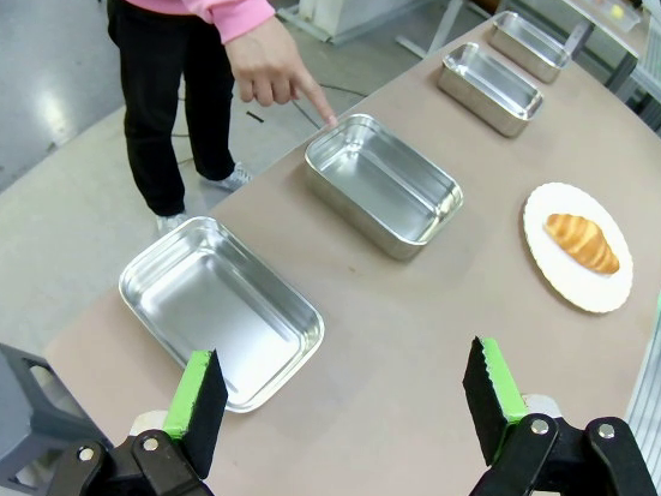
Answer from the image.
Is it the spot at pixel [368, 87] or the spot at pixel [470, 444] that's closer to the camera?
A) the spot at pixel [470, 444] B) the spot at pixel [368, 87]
A
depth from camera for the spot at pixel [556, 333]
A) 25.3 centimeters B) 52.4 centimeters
B
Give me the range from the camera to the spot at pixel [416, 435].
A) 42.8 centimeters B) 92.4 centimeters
A
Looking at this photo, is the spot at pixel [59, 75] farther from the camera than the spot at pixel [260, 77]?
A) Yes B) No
A
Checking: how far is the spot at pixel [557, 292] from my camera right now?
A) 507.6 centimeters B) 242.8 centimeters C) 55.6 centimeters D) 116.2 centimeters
C
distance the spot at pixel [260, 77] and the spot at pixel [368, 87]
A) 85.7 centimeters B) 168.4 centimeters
B
